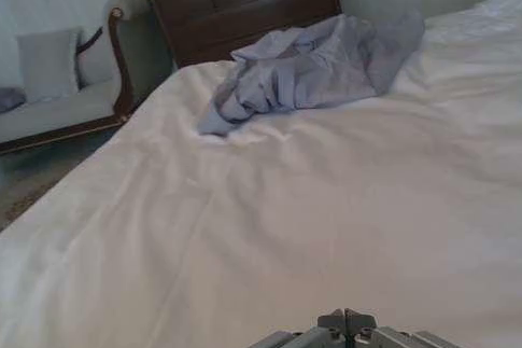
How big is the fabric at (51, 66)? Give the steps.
Real size ≈ 48.4 cm
Edge pixels: (47, 33), (56, 97)
Apparent size = √((56 - 47)² + (97 - 33)²) = 65 px
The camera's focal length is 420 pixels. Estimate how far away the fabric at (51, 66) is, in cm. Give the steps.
Distance = focal length × real size / apparent size = 420 × 48.4 / 65 = 312.7 cm
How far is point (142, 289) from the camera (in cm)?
48.5
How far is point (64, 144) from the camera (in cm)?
336.3
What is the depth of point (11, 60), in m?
3.300
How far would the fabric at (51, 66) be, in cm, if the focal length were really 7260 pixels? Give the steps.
Distance = focal length × real size / apparent size = 7260 × 48.4 / 65 = 5405.9 cm
